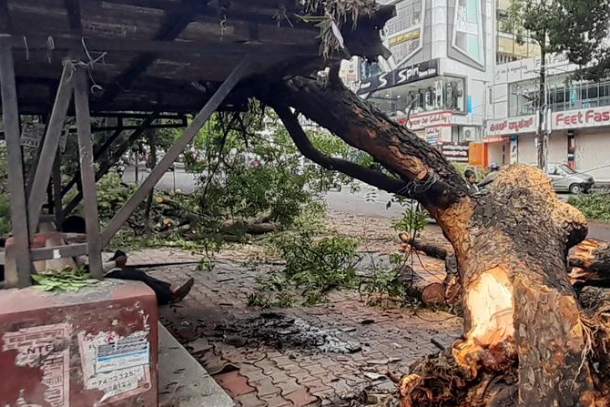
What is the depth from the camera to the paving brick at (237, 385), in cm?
404.5
